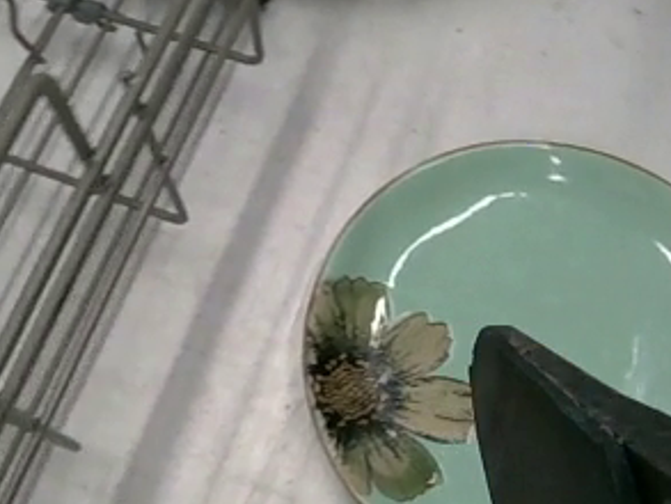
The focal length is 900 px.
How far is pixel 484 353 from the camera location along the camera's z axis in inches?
5.70

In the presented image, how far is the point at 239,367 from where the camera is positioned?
41.0 cm

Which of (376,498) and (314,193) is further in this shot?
(314,193)

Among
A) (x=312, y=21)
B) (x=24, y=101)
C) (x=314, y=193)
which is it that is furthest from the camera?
(x=312, y=21)

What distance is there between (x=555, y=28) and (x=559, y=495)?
0.40 meters

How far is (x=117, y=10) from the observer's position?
47.4 centimetres

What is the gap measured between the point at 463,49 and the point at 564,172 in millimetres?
89

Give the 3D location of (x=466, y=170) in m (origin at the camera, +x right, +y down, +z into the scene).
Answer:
(0.059, -0.038, 0.423)

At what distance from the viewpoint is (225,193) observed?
0.44 m

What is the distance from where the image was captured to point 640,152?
0.44 metres

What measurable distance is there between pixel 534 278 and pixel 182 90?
0.20 metres

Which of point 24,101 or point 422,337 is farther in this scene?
point 422,337

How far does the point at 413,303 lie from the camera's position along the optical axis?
41.0 centimetres

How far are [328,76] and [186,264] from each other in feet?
0.40

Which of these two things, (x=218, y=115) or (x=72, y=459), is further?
(x=218, y=115)

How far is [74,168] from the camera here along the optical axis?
1.444ft

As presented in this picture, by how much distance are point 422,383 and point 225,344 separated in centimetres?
9.1

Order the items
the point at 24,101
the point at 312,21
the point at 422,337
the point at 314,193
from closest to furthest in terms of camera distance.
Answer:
the point at 24,101 < the point at 422,337 < the point at 314,193 < the point at 312,21

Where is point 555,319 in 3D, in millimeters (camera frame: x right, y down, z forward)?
(96, 30, 407)

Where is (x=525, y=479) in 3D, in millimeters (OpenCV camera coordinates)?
(25, 30, 122)

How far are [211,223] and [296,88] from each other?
8.4 cm

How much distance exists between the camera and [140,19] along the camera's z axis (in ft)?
1.54

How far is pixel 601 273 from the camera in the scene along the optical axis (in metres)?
0.41
